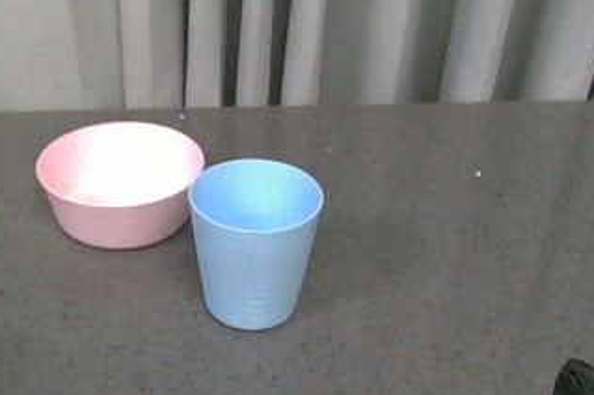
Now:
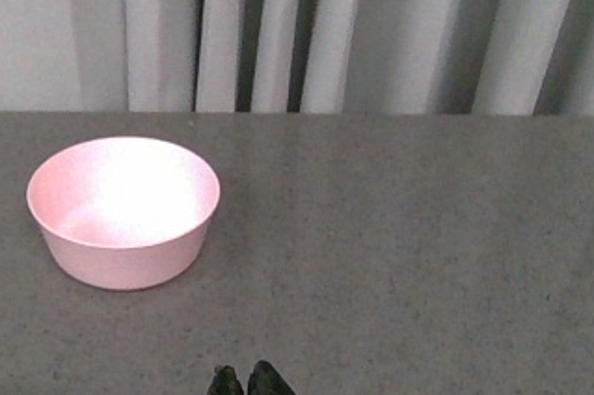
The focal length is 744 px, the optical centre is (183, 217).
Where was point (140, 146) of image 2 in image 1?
[135, 129]
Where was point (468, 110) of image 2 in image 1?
[434, 101]
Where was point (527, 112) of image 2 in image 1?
[486, 99]
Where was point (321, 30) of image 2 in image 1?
[295, 29]
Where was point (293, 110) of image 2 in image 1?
[273, 104]
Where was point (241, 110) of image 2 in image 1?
[226, 105]
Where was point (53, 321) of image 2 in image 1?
[61, 275]
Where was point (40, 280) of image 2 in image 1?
[48, 244]
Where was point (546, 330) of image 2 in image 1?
[493, 273]
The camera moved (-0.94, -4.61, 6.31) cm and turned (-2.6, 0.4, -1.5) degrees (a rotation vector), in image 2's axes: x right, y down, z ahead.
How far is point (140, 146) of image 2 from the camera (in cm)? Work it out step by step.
Same point in image 1: (135, 129)
Lens distortion: small
Without the rotation = (135, 129) rotated by (2.6, -0.4, 1.5) degrees = (132, 93)
Shift in y = 93 - 146 = -53 px
Pixels from centre = 93 - 217 = -124 px
Depth = (focal length * move down - pixels from centre * move ahead) / shift = (744 * (-4.61) - (-124) * 6.31) / (-53) = (-3429.84 - (-782.44)) / (-53) = -2647.4 / (-53) = 50.0 cm
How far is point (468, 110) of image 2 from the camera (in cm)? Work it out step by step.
Same point in image 1: (434, 101)
Lens distortion: small
Without the rotation = (434, 101) rotated by (2.6, -0.4, 1.5) degrees = (434, 73)
Shift in y = 73 - 110 = -37 px
Pixels from centre = 73 - 217 = -144 px
Depth = (focal length * move down - pixels from centre * move ahead) / shift = (744 * (-4.61) - (-144) * 6.31) / (-37) = (-3429.84 - (-908.64)) / (-37) = -2521.2 / (-37) = 68.1 cm
